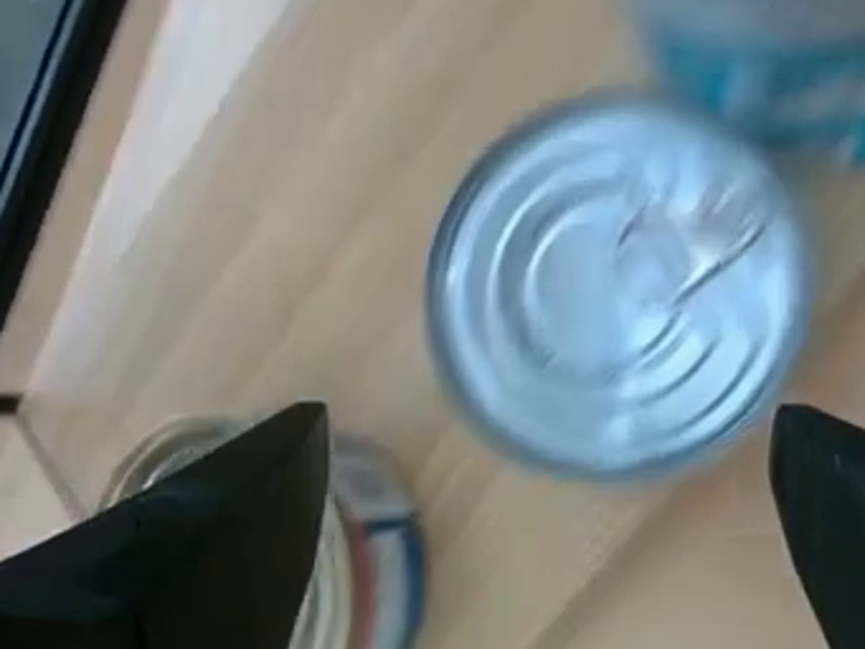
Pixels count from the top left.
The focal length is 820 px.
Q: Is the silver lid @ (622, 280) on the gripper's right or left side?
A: Right, judging by the image.
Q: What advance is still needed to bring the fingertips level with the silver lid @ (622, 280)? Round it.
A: 6 cm.
